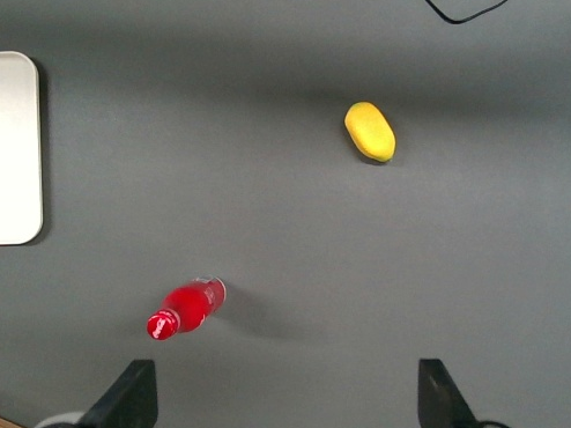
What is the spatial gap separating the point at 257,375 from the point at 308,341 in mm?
87

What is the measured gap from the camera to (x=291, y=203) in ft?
2.076

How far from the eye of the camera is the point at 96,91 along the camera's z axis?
0.646 m

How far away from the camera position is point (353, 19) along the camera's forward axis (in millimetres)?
617

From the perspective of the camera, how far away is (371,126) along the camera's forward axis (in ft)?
1.895

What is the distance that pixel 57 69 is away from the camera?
25.51 inches

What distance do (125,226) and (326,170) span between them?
0.947 ft

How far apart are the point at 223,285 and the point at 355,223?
20.2cm

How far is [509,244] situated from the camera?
61.3cm

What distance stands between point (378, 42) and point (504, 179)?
0.254m

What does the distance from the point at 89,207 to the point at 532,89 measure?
0.626m

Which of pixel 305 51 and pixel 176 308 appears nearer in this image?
pixel 176 308

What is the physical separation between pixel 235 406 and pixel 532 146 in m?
0.548

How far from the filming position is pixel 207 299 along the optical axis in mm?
575

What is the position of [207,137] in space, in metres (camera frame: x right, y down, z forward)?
(-0.107, -0.106, 0.636)

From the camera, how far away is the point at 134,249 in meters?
0.651

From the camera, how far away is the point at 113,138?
647mm

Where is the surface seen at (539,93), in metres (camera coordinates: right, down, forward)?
(0.343, -0.163, 0.603)

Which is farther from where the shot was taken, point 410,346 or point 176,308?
point 410,346

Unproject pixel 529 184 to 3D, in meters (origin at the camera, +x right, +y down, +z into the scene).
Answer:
(0.332, -0.040, 0.608)

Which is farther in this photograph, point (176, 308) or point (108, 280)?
point (108, 280)
